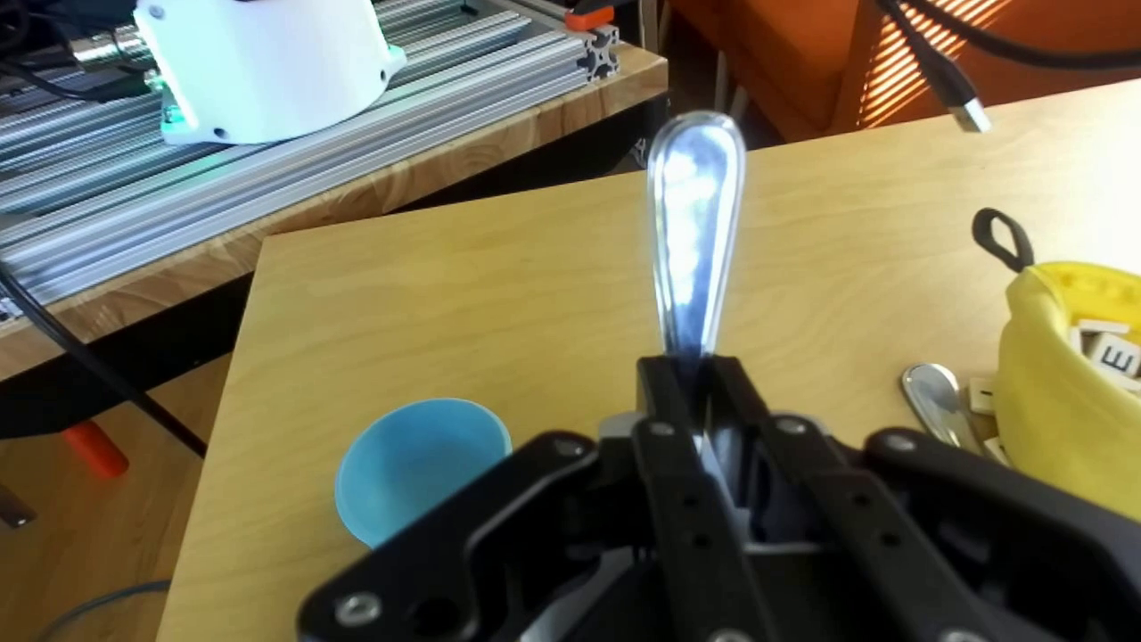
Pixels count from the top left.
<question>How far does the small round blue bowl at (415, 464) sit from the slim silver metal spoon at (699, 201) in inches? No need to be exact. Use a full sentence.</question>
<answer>Measured in 3D, the distance from the slim silver metal spoon to the small round blue bowl is 7 in.</answer>
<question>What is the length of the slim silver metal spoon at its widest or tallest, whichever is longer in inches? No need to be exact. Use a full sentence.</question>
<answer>The longest visible dimension of the slim silver metal spoon is 2 in.</answer>
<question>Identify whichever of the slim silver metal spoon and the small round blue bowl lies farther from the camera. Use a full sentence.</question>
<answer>Comparing how far the slim silver metal spoon and the small round blue bowl are from the camera, the farther is the small round blue bowl.</answer>
